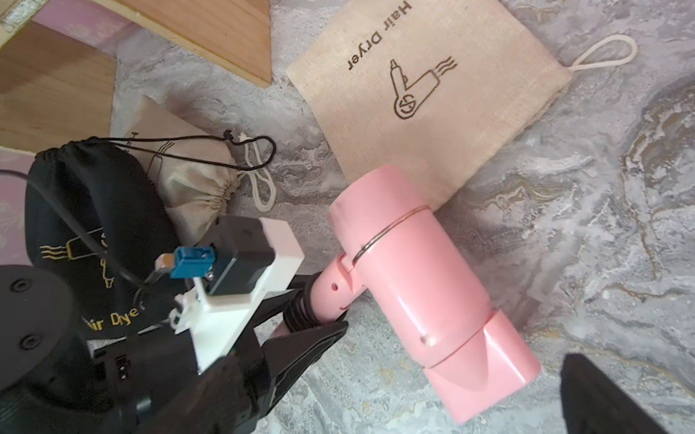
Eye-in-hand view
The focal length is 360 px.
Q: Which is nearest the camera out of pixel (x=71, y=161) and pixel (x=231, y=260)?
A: Pixel (x=231, y=260).
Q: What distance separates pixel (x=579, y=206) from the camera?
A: Approximately 24.8 cm.
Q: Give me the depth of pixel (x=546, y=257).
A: Approximately 25.9 cm.
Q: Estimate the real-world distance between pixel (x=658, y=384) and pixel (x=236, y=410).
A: Approximately 25.6 cm.
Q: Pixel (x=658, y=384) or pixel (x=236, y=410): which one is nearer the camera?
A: Pixel (x=236, y=410).
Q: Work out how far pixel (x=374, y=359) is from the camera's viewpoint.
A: Approximately 33.7 cm.
